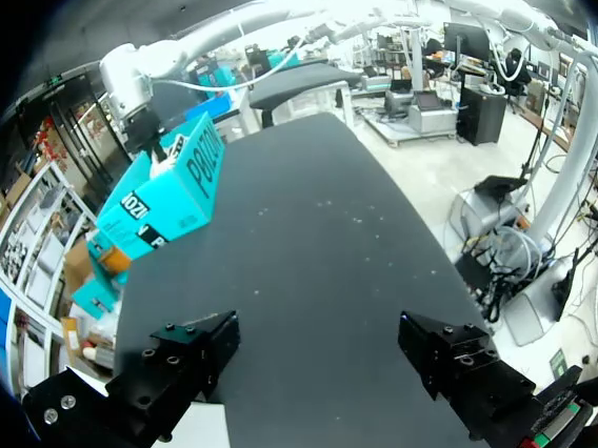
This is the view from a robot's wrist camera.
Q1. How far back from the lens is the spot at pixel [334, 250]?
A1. 33.7 cm.

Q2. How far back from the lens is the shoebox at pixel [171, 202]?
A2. 40.6 cm.

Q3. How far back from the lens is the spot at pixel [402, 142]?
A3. 176.8 cm.

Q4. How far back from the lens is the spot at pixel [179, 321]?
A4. 32.3 cm.

